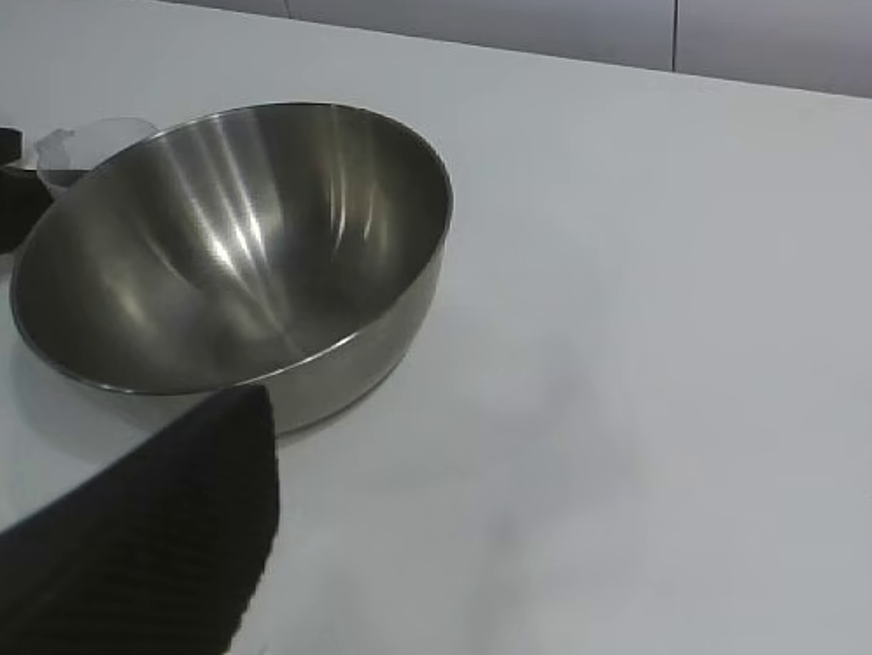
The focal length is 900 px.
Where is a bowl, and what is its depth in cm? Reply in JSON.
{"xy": [258, 244], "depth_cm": 53.4}
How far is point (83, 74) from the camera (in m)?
0.750
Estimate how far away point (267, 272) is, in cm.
53.2
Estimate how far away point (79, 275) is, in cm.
46.4
